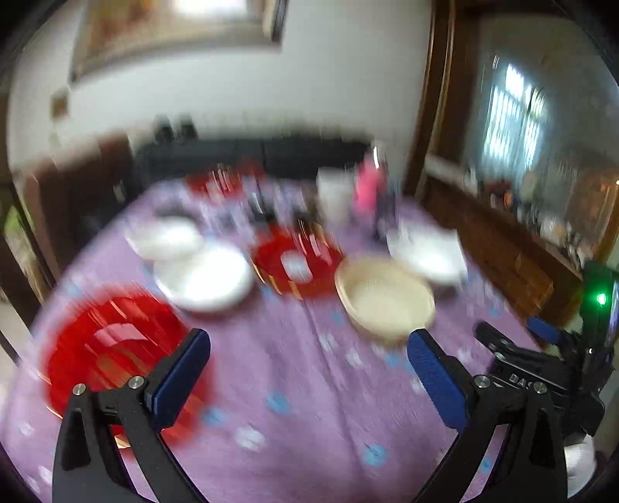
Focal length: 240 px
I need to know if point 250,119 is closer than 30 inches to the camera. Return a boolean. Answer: False
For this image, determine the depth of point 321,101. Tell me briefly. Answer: The camera sees point 321,101 at a depth of 148.1 centimetres.
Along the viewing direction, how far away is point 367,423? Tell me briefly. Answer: Point 367,423 has a depth from the camera of 20.0 centimetres.
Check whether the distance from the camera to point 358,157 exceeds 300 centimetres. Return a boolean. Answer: False
